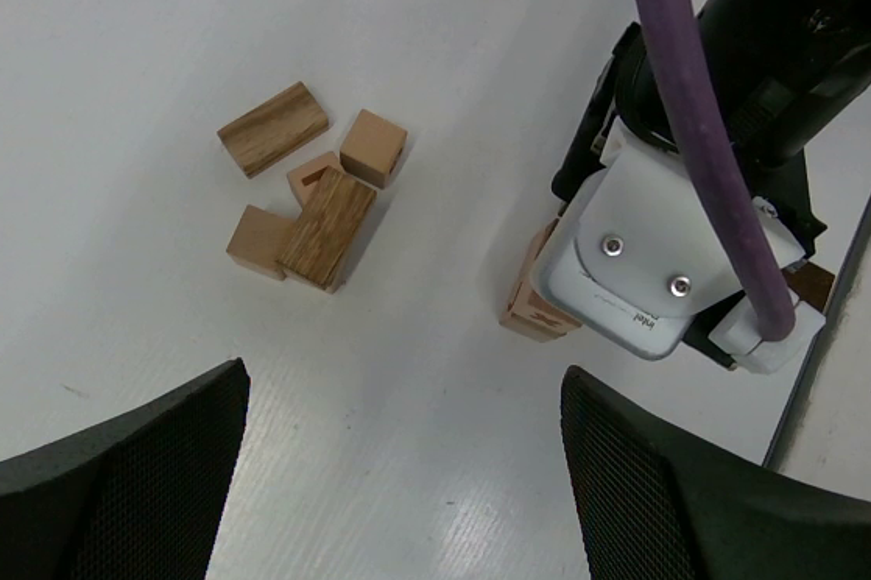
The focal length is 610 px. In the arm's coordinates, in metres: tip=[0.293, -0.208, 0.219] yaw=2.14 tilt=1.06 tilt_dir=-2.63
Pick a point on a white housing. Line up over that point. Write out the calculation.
White housing: at (630, 276)
Where the gripper would land: (384, 395)
Error right in the picture ≈ 0.058 m
Error up in the picture ≈ 0.025 m
Picture right, in the arm's axes = (cos(yaw), sin(yaw)) = (cos(2.14), sin(2.14)) = (-0.539, 0.842)
Picture up, in the arm's axes = (-sin(yaw), cos(yaw)) = (-0.842, -0.539)
Move = error right × picture right + error up × picture up = 0.058 × (-0.539, 0.842) + 0.025 × (-0.842, -0.539) = (-0.052, 0.035) m
New position = tip + move = (0.293, -0.208) + (-0.052, 0.035) = (0.241, -0.173) m
Distance to move = √((-0.052)² + 0.035²) = 0.063 m
Already lined up (within 0.02 m)? 0.063 ≥ 0.02, so no
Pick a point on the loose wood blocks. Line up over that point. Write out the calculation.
Loose wood blocks: at (306, 189)
Where the gripper would land: (384, 395)
Error right in the picture ≈ -0.046 m
Error up in the picture ≈ 0.112 m
Picture right, in the arm's axes = (cos(yaw), sin(yaw)) = (cos(2.14), sin(2.14)) = (-0.539, 0.842)
Picture up, in the arm's axes = (-sin(yaw), cos(yaw)) = (-0.842, -0.539)
Move = error right × picture right + error up × picture up = -0.046 × (-0.539, 0.842) + 0.112 × (-0.842, -0.539) = (-0.070, -0.099) m
New position = tip + move = (0.293, -0.208) + (-0.070, -0.099) = (0.223, -0.307) m
Distance to move = √((-0.070)² + (-0.099)²) = 0.121 m
Already lined up (within 0.02 m)? 0.121 ≥ 0.02, so no
